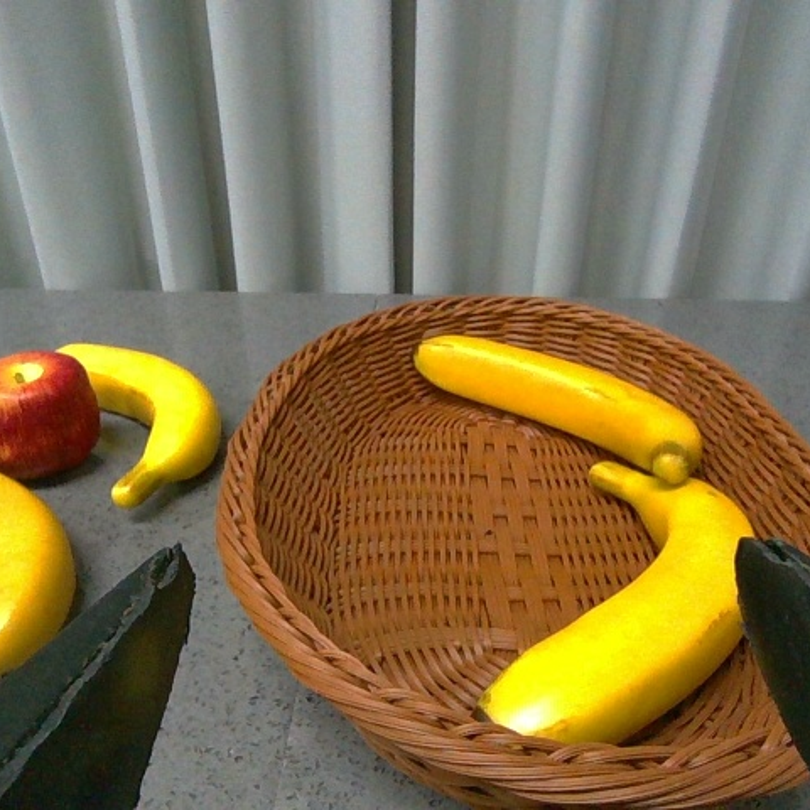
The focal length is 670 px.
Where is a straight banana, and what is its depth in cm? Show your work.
Position in the image: (557, 397)
Endpoints: (425, 340), (703, 454)
Size in the image = √((703 - 425)² + (454 - 340)²) = 300 px
True size ≈ 17.5 cm
Distance from the camera = focal length × true size / size in the image = 670 × 17.5 / 300 = 39.1 cm
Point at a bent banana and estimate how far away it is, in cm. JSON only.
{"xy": [642, 626], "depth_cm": 22.9}
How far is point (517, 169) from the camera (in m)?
0.609
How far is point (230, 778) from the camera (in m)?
0.231
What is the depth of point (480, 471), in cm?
37.0
